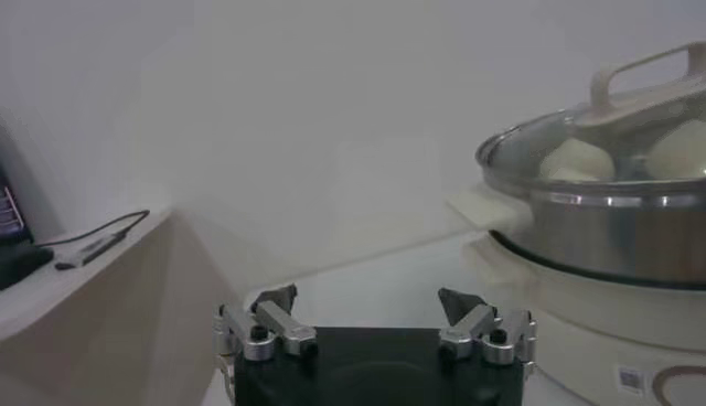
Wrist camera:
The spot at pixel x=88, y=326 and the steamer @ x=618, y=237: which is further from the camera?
It's the spot at pixel x=88, y=326.

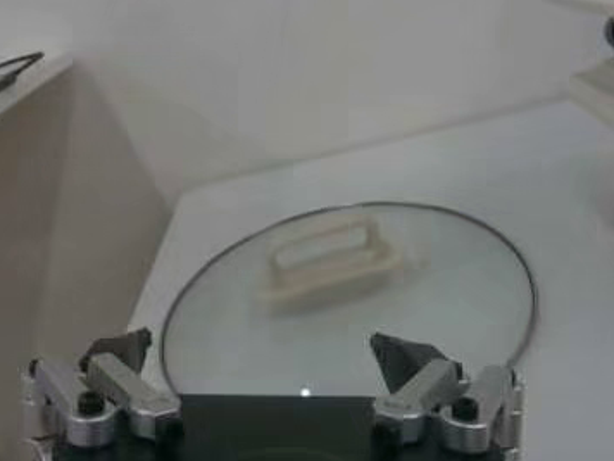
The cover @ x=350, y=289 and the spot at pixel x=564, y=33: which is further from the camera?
It's the spot at pixel x=564, y=33.

